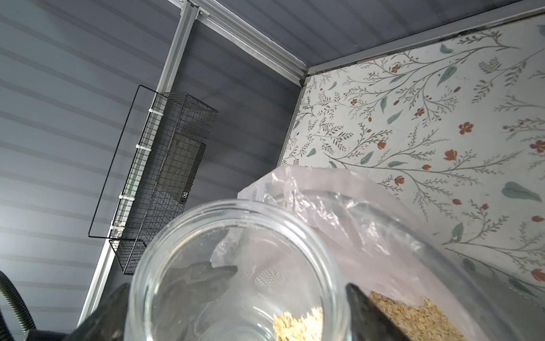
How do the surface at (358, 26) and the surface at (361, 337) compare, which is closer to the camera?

the surface at (361, 337)

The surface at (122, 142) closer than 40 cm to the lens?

no

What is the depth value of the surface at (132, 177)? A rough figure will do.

53 cm

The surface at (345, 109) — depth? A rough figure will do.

56 cm

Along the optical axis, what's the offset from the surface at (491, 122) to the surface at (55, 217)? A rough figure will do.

11 cm

